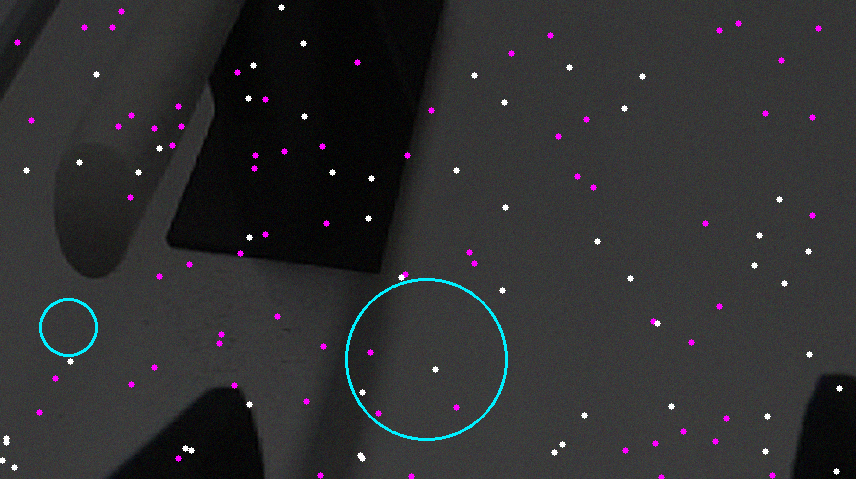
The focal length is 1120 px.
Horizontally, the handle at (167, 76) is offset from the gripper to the left.
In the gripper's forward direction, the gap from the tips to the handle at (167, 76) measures 15.8 cm.
